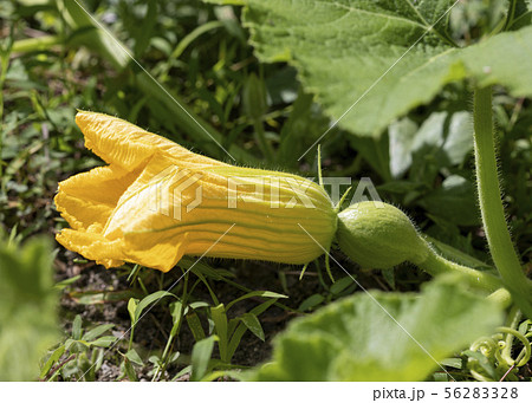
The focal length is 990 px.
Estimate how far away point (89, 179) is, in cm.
44.0
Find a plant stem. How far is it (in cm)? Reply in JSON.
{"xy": [453, 267], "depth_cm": 45.6}
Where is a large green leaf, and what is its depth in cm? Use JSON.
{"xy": [381, 336], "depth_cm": 34.8}
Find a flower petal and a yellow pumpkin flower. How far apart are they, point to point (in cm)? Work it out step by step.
Flower petal: at (131, 143), depth ≈ 42.4 cm
Yellow pumpkin flower: at (185, 203), depth ≈ 41.0 cm
Offset in the image plane ≈ 3.5 cm
Depth offset = 42.4 - 41.0 = 1.4 cm
Distance = sqrt(offset in the image plane^2 + depth offset^2) = sqrt(3.5^2 + 1.4^2) = 3.8 cm
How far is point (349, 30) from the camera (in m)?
0.421
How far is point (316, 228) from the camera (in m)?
0.440
